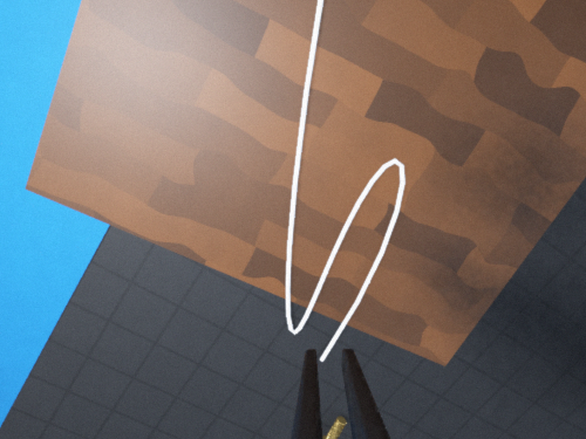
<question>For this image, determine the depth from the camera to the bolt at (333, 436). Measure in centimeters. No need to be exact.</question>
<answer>44 cm</answer>
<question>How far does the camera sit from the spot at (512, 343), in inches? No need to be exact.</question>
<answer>17 in</answer>
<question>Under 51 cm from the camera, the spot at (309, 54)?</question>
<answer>yes</answer>
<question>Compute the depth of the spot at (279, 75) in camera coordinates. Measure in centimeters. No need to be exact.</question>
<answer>33 cm</answer>
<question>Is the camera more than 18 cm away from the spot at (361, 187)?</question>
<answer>yes</answer>
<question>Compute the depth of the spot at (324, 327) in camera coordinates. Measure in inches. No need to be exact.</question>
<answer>16 in</answer>
